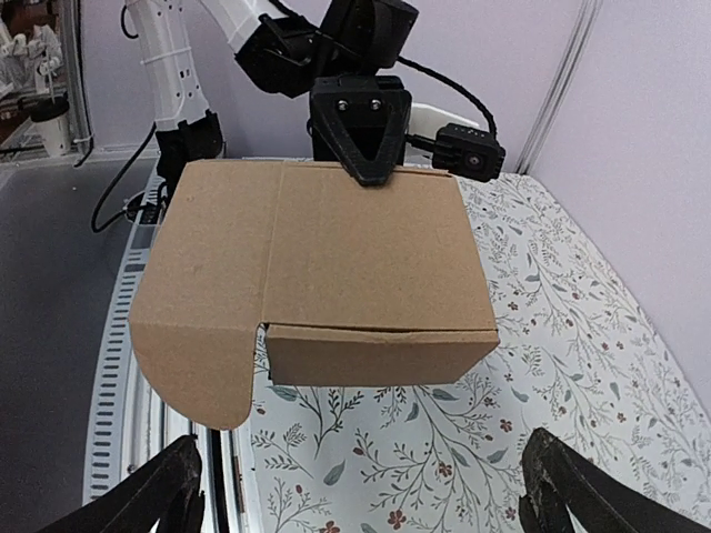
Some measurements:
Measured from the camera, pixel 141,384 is 33.7 centimeters away.
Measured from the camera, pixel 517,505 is 31.5 centimeters away.
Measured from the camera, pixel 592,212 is 71.8 centimeters away.
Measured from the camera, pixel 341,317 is 15.0 centimeters away.
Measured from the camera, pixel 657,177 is 54.9 centimeters away.
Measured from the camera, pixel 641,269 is 60.0 centimeters away.
